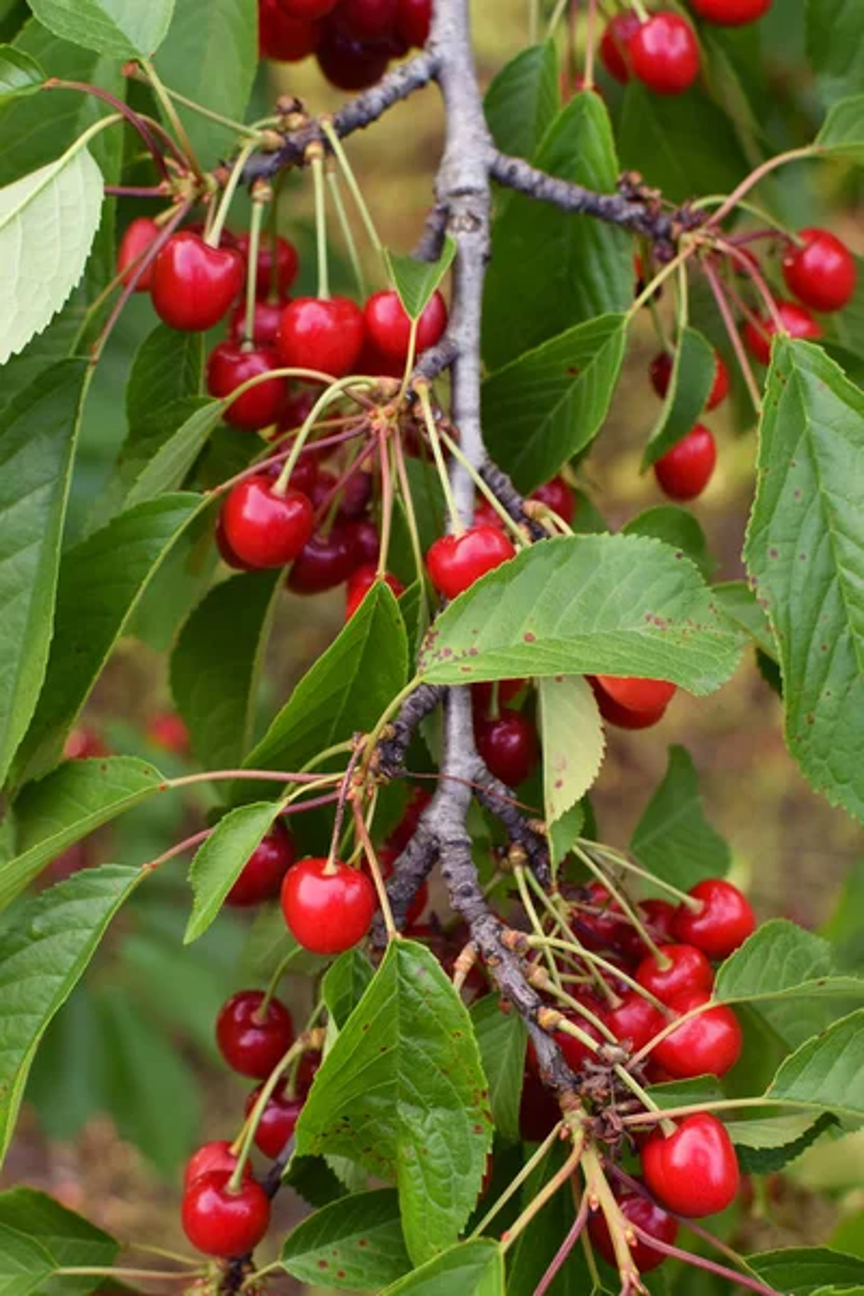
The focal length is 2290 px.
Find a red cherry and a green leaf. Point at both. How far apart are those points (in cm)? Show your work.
Red cherry: at (692, 1167), depth: about 46.1 cm
Green leaf: at (584, 618), depth: about 48.6 cm
Offset in the image plane: about 11.3 cm
Depth offset = 48.6 - 46.1 = 2.5 cm
Distance = sqrt(offset in the image plane^2 + depth offset^2) = sqrt(11.3^2 + 2.5^2) = 11.6 cm
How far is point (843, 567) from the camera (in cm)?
53.3
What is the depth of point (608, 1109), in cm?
46.8
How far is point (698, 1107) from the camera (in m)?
0.468
